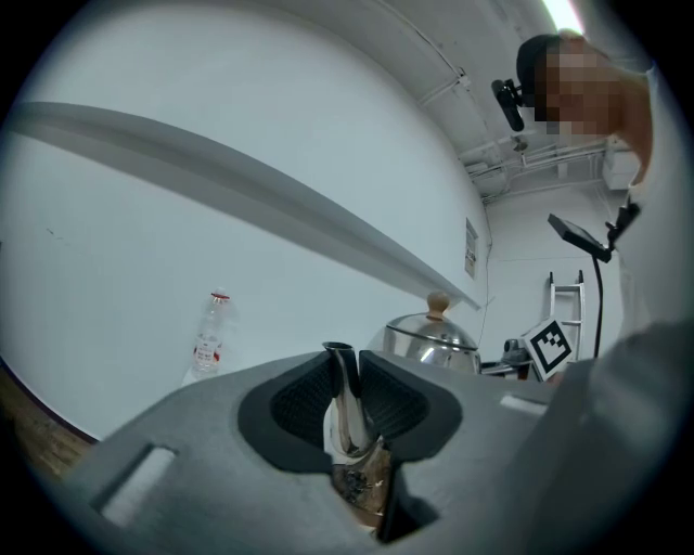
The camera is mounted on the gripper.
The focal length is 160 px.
Checking the point at (336, 160) against the point at (370, 396), the one with less depth is the point at (370, 396).
Taking depth into account, the point at (345, 254) and the point at (227, 166) are 61.1 centimeters apart.
The point at (415, 294) has a depth from the camera of 109.7 centimeters.
The distance from the point at (370, 396) to the point at (347, 176) is 72.4 centimeters.
The image puts the point at (347, 176) at a depth of 61.9 centimeters.
